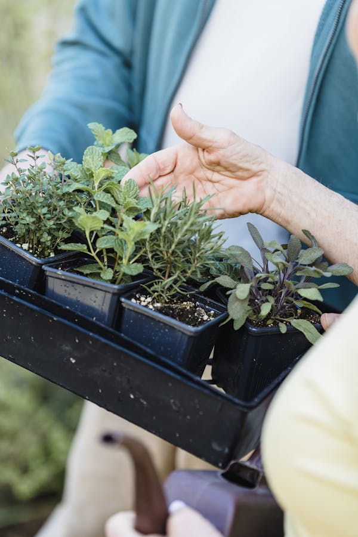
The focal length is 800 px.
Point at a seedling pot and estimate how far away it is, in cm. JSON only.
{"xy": [255, 357], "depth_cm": 64.5}
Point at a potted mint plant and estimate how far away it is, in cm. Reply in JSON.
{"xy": [102, 231], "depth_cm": 67.4}
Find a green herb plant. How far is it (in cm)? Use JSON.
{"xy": [278, 283], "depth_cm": 67.1}
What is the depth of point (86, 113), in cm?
93.5
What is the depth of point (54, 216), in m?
0.68
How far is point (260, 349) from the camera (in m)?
0.65
